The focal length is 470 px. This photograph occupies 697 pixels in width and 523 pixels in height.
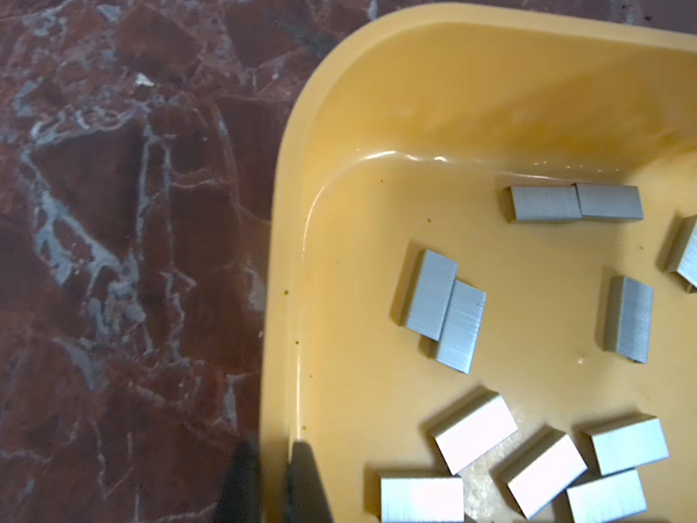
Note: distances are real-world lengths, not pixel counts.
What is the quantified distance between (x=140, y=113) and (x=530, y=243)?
15.2cm

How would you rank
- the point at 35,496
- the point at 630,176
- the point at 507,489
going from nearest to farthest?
the point at 35,496, the point at 507,489, the point at 630,176

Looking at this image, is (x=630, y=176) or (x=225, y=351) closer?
(x=225, y=351)

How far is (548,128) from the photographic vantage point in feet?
0.563

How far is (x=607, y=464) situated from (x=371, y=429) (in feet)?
0.268

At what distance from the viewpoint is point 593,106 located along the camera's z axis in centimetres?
16.0

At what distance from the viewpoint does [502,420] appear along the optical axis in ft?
0.574

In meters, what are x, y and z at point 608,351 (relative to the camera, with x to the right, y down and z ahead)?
(0.092, 0.029, 0.192)

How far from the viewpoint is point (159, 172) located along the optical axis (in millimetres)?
158

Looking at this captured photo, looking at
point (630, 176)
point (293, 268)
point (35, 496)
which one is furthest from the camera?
point (630, 176)

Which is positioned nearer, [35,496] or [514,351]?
[35,496]

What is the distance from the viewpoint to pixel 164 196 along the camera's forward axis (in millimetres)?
157

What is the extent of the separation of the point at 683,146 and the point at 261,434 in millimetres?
184

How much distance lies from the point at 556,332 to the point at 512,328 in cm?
1.7

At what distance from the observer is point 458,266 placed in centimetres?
18.0

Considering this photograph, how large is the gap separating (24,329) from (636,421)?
20.9 centimetres

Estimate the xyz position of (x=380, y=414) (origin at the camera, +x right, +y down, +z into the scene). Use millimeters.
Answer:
(9, 46, 167)

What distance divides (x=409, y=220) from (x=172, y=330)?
0.091 meters

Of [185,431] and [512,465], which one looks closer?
[185,431]

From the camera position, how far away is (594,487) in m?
0.182

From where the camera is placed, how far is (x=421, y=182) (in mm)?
180

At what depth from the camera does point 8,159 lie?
0.469ft

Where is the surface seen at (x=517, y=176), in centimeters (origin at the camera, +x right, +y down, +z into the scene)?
(6.3, -3.2, 19.0)
